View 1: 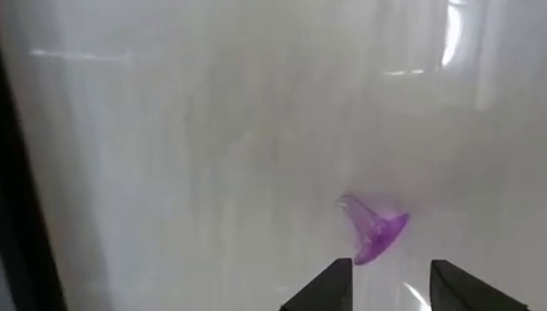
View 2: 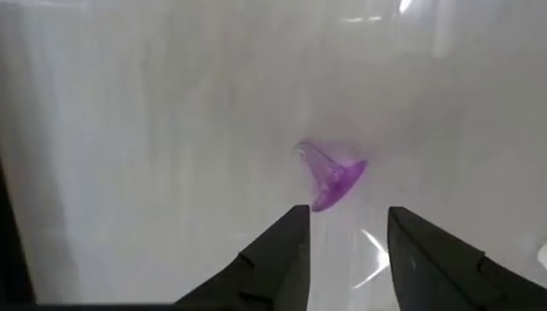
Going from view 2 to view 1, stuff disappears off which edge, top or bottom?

Bottom

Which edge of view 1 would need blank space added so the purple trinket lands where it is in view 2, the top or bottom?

Bottom

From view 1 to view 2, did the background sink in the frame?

No

